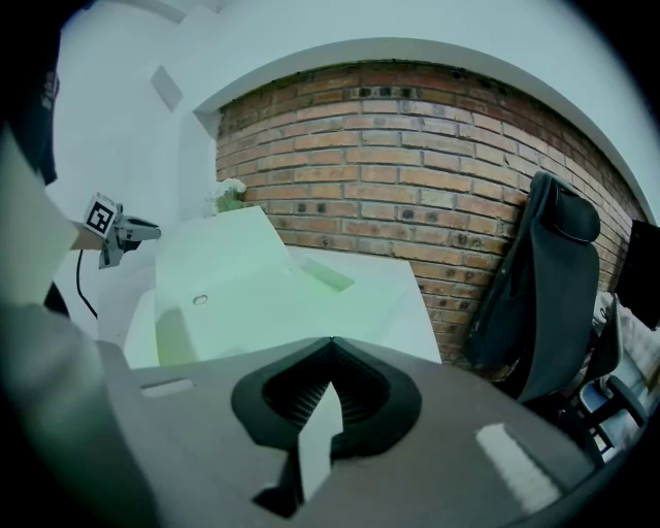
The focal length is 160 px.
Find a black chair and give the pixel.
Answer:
[537,279]

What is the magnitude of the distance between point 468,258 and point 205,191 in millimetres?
1141

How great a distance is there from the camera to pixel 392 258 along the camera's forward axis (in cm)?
50.3

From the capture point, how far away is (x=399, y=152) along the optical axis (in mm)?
392

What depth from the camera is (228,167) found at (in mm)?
588

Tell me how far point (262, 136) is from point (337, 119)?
1.034 ft

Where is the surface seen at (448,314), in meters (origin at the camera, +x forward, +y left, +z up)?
(0.495, -0.439, -0.192)

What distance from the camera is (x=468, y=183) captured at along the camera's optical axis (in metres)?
0.352

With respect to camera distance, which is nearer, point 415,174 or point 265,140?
point 415,174

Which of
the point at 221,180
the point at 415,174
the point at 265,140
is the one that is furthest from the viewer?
the point at 221,180

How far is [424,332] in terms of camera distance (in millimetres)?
201

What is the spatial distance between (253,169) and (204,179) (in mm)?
294

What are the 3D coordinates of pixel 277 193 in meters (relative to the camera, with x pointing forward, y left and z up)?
(0.556, 0.210, 0.271)

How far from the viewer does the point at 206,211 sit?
63.5 cm

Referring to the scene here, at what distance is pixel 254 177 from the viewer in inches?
22.27

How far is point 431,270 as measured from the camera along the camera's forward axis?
0.473 metres

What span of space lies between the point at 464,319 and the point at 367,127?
764 millimetres

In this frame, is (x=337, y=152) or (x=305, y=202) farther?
(x=305, y=202)
